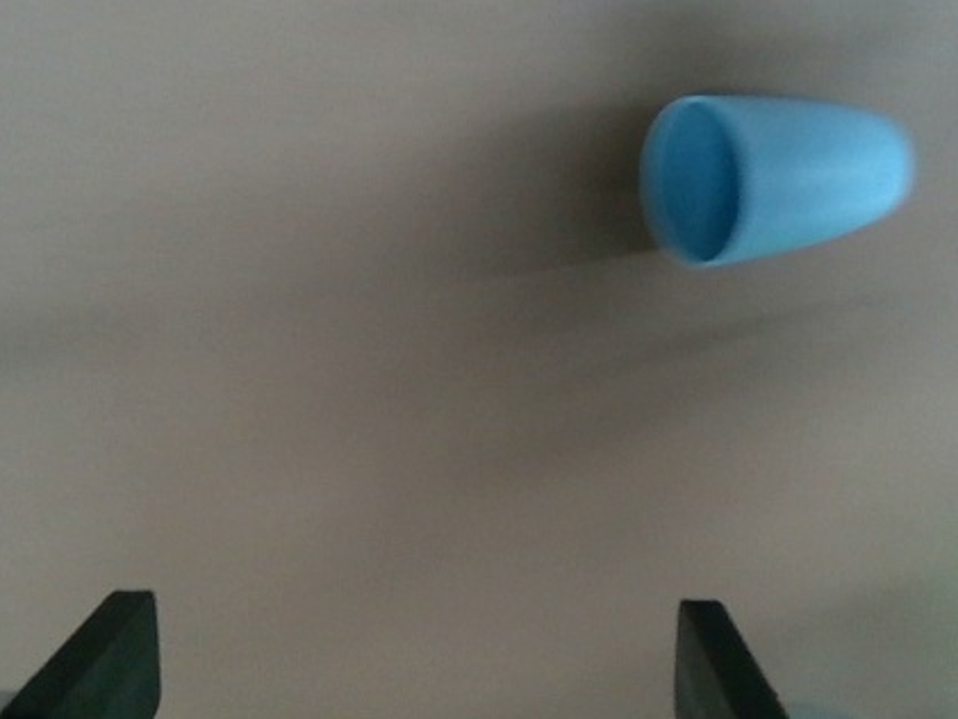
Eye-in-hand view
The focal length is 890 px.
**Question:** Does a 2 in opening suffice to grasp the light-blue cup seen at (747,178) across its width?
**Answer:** No

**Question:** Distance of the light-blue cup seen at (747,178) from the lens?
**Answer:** Its depth is about 13.9 in.

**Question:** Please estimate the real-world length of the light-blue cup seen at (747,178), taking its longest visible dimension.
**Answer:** Approximately 5.1 in.

